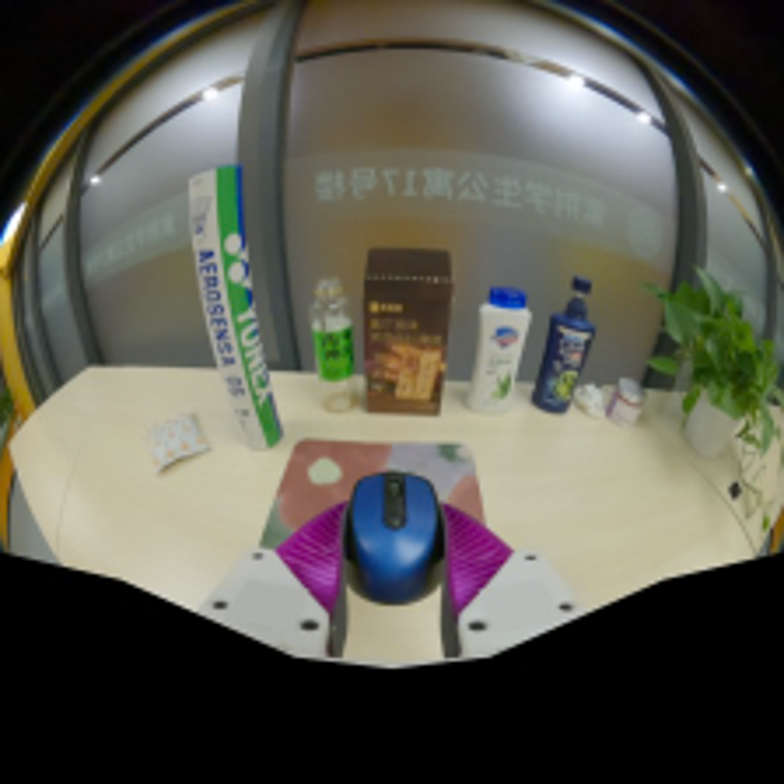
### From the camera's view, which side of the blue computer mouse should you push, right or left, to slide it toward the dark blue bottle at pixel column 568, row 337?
left

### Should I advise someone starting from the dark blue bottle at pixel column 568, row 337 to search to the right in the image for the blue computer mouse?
no

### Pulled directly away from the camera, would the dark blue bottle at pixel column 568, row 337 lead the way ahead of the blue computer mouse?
yes

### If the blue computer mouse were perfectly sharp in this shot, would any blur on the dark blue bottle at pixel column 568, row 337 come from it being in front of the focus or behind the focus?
behind the focus

